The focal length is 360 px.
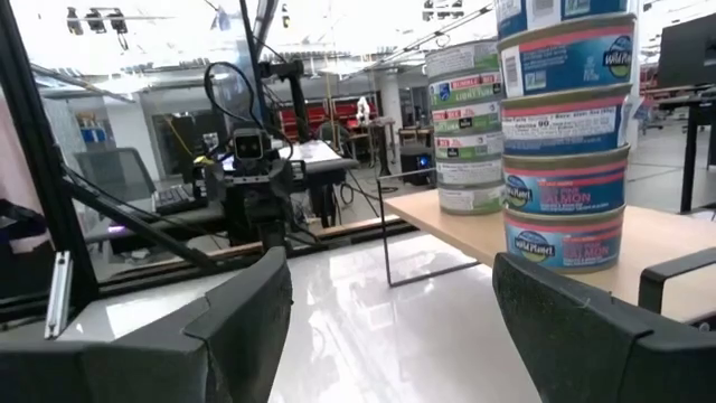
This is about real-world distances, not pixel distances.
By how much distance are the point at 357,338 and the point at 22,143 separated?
2.090 feet

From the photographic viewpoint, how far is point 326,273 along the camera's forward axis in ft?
2.244

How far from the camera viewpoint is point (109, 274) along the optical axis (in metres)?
0.765

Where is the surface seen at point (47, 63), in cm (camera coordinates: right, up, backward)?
(-341.5, 152.9, -387.4)

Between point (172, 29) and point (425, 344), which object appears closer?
point (425, 344)

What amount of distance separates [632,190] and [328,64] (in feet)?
13.214

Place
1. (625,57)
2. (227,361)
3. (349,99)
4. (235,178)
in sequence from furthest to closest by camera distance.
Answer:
(349,99), (235,178), (625,57), (227,361)

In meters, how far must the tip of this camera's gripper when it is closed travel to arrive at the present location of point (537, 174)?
0.184

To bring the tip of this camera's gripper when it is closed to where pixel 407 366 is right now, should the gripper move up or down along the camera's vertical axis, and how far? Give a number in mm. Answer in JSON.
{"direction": "down", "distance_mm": 162}

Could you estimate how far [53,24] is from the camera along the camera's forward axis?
3854mm

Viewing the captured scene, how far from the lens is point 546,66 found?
230 millimetres

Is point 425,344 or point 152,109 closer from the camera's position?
point 425,344

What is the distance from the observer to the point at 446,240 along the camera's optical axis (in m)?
0.379

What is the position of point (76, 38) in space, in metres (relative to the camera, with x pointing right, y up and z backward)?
(-3.184, 1.843, -3.977)

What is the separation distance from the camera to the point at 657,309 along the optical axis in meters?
0.177

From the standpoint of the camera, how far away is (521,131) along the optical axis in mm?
252

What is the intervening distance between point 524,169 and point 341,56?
529.1cm

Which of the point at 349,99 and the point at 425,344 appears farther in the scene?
the point at 349,99

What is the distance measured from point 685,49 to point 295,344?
11.955 feet

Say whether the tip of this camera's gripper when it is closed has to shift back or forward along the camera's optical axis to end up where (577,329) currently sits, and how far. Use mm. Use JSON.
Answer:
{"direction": "back", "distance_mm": 38}

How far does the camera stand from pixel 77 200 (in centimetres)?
65.3

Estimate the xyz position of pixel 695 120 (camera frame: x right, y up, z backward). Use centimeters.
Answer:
(249.0, 63.5, -269.6)

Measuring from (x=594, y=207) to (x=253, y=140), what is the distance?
1.657ft

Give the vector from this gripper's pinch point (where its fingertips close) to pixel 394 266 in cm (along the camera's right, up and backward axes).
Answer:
(4.6, -9.6, -56.3)

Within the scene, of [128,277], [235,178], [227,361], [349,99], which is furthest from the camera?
[349,99]

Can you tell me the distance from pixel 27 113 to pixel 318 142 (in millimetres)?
960

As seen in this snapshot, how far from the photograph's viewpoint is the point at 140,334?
0.060 m
